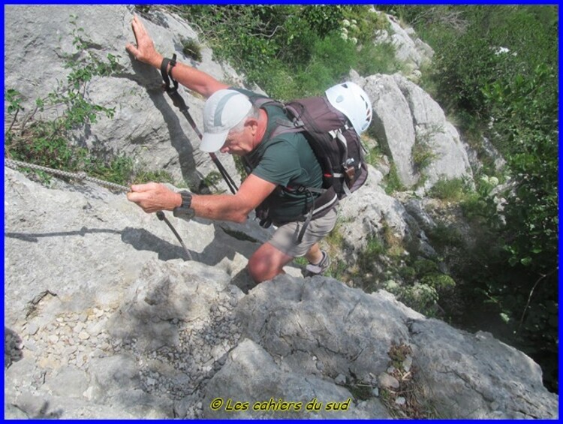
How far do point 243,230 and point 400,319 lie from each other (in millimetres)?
2204

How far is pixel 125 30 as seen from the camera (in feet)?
14.9

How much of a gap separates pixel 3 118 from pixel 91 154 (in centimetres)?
93

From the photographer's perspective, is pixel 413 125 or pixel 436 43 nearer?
pixel 413 125

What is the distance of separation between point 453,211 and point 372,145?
2.40 m

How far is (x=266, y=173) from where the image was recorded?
362cm

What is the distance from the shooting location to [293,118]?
160 inches

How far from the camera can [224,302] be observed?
3.79m

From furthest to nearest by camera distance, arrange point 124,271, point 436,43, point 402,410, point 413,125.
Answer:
point 436,43, point 413,125, point 124,271, point 402,410

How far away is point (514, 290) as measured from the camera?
6250 millimetres

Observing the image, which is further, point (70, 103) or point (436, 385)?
point (70, 103)

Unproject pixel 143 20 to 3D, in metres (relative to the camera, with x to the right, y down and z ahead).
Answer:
(-1.64, -2.27, 5.04)

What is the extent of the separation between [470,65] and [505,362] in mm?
10842

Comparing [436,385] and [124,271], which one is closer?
[436,385]

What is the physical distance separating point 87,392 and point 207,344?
959mm

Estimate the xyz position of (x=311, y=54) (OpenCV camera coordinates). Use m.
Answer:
(0.68, -3.51, 9.48)

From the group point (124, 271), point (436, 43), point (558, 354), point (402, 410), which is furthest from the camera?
point (436, 43)

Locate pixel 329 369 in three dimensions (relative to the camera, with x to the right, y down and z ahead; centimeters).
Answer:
(39, 128, 345)

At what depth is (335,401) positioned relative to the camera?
10.1 feet

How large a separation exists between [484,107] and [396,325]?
1108 cm

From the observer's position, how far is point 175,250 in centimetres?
439

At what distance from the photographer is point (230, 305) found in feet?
12.4

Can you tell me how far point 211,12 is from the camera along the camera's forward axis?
23.8 ft
